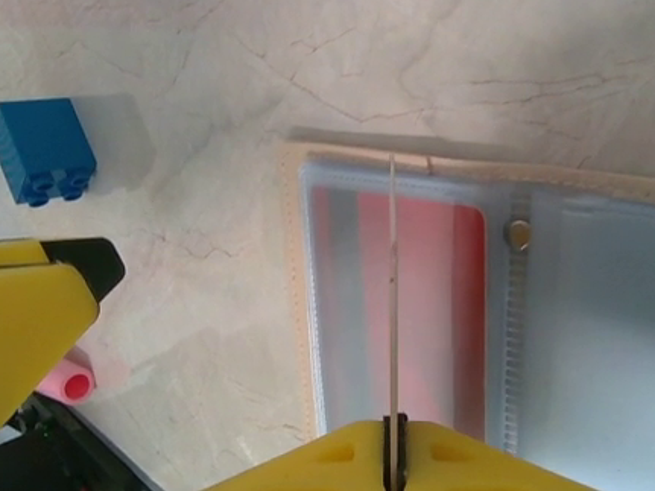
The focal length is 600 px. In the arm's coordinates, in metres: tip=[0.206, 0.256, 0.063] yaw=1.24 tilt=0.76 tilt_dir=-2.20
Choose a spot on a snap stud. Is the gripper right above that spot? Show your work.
Snap stud: pixel (518, 233)
Going straight down, the gripper lands at: (556, 343)
Gap right in the image ≈ -0.011 m
Gap up in the image ≈ 0.023 m
Image right, in the arm's axes = (cos(yaw), sin(yaw)) = (cos(1.24), sin(1.24)) = (0.325, 0.946)
Image up, in the arm's axes = (-sin(yaw), cos(yaw)) = (-0.946, 0.325)
Move = gap right × image right + gap up × image up = -0.011 × (0.325, 0.946) + 0.023 × (-0.946, 0.325) = (-0.025, -0.003) m
Target = tip + move = (0.206, 0.256) + (-0.025, -0.003) = (0.181, 0.253) m
Length of the move = √((-0.025)² + (-0.003)²) = 0.025 m
Lined up (within 0.02 m)? 0.025 ≥ 0.02, so no
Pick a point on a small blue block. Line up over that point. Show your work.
Small blue block: pixel (44, 148)
Going straight down, the gripper lands at: (556, 343)
Gap right in the image ≈ -0.249 m
Gap up in the image ≈ 0.027 m
Image right, in the arm's axes = (cos(yaw), sin(yaw)) = (cos(1.24), sin(1.24)) = (0.325, 0.946)
Image up, in the arm's axes = (-sin(yaw), cos(yaw)) = (-0.946, 0.325)
Move = gap right × image right + gap up × image up = -0.249 × (0.325, 0.946) + 0.027 × (-0.946, 0.325) = (-0.106, -0.227) m
Target = tip + move = (0.206, 0.256) + (-0.106, -0.227) = (0.100, 0.029) m
Length of the move = √((-0.106)² + (-0.227)²) = 0.251 m
Lined up before the move (within 0.02 m)? 0.251 ≥ 0.02, so no
